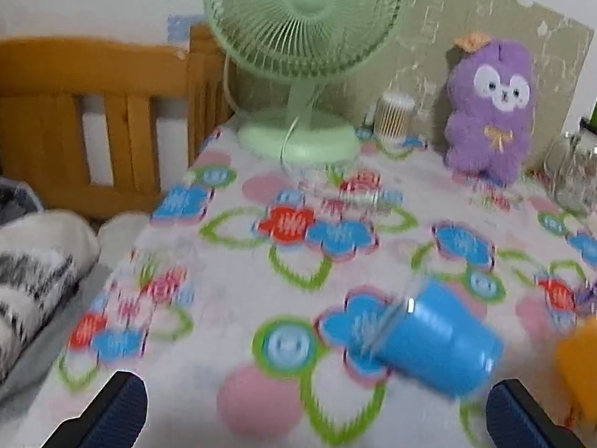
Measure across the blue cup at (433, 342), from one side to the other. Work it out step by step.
Physical span ≈ 6.0 cm
Edges: (415, 378), (457, 298)
Span in the image = √((457 − 415)² + (378 − 298)²) = 90 px
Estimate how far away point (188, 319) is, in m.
0.297
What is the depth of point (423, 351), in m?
0.248
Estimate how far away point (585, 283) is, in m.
0.406
